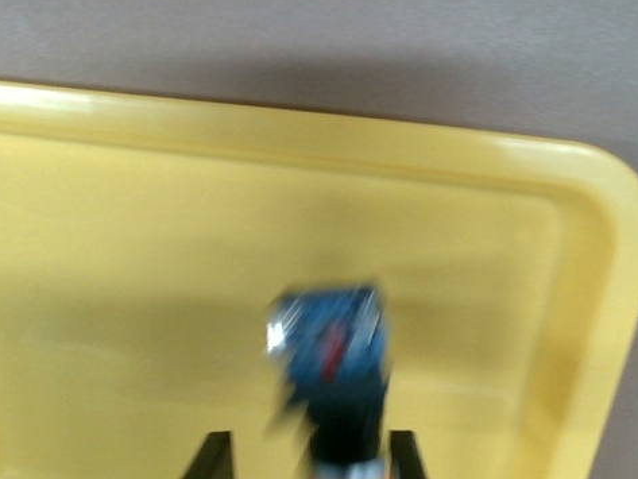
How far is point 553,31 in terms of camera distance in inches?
7.06

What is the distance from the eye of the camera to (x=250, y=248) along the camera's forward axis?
22.7cm

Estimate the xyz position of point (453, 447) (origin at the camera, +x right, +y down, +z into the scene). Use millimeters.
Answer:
(63, 97, 236)

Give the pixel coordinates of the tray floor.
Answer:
(112, 239)

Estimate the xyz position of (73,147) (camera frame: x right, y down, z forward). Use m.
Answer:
(-0.104, -0.039, 0.229)

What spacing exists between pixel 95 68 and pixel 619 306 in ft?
0.726

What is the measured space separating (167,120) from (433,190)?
0.104 m

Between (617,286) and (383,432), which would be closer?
(617,286)

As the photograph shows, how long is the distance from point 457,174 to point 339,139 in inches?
1.84

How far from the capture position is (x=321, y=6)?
7.56 inches

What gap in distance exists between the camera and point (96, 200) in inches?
9.24

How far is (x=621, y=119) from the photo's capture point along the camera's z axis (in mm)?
183

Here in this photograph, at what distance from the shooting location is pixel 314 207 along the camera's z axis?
21.6 centimetres

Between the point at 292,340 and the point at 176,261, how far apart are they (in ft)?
0.244

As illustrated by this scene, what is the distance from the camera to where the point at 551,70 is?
0.183 meters

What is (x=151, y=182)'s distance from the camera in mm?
227

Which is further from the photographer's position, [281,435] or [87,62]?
[281,435]

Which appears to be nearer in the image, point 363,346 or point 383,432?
point 363,346
